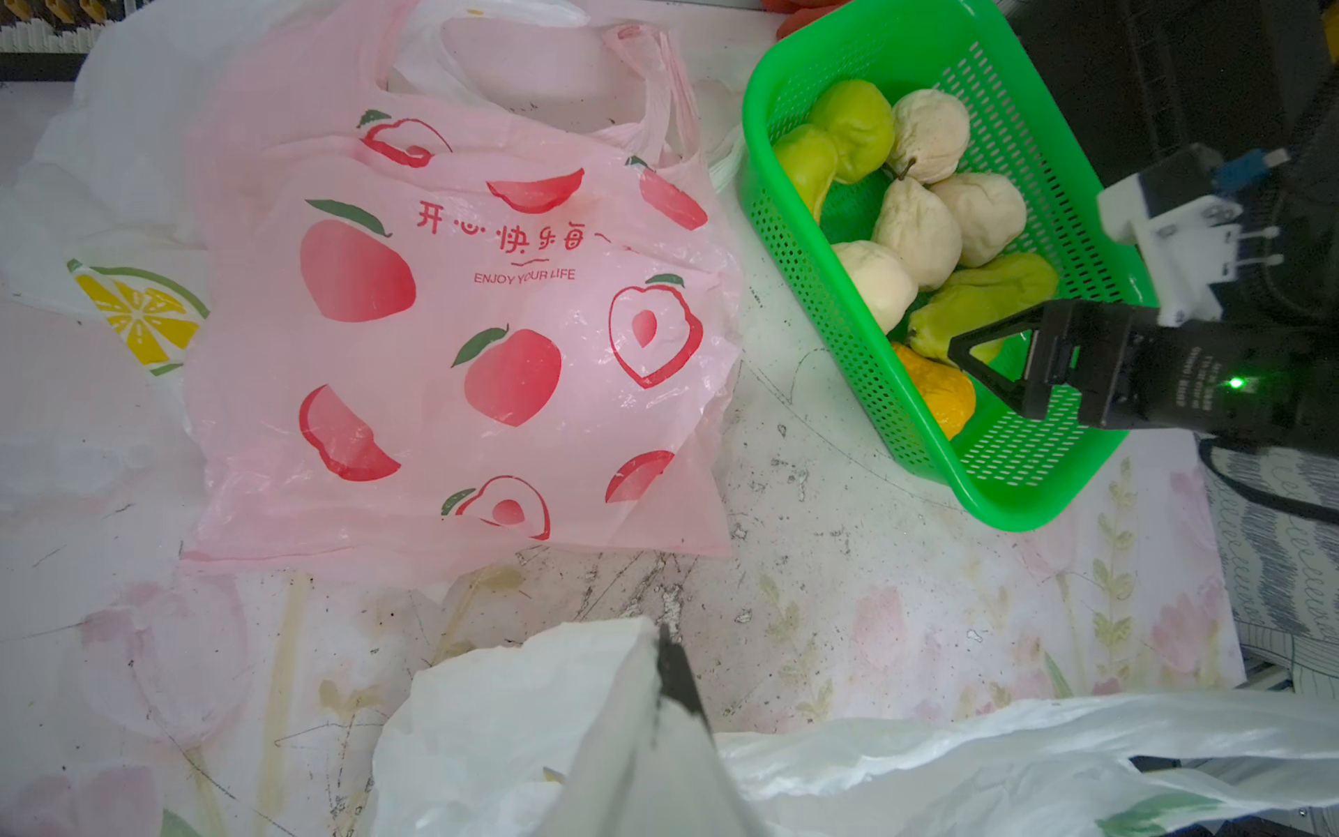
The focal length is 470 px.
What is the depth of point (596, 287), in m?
0.28
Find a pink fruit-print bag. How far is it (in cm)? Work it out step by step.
Position in the image: (467, 347)
Edges: (463, 573), (464, 103)
Apparent span = sqrt((464 - 463)^2 + (573 - 103)^2) = 470 px
Actual span ≈ 25.8 cm
Depth = focal length * actual span / apparent span = 470 * 25.8 / 470 = 25.8 cm
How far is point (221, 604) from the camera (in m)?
0.29
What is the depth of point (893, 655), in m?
0.41
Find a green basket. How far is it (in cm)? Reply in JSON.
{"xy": [1015, 466], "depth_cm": 38.6}
